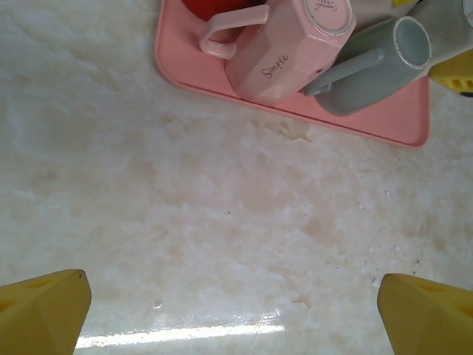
[request] For someone behind the camera facing the same way, is the pink tray near 392,115 on their left-hand side?
[reply] no
[request] Imagine arms parked at each side of the frame. Which arm, right or left, would need to stretch less to reach the pink tray near 392,115?
[reply] right
